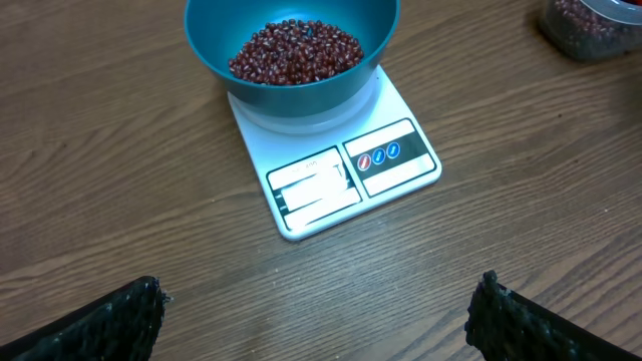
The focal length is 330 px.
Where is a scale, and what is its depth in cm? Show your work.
Position in the image: (344, 158)
Endpoints: (256, 169), (408, 107)
Apparent span = sqrt((408 - 256)^2 + (169 - 107)^2) = 164 px
True span ≈ 15.1 cm
Distance = focal length * true span / apparent span = 330 * 15.1 / 164 = 30.4 cm
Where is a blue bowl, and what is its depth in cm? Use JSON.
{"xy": [222, 20], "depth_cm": 28.8}
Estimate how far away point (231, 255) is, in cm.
27.7
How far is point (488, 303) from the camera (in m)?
0.088
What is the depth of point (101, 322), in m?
0.070
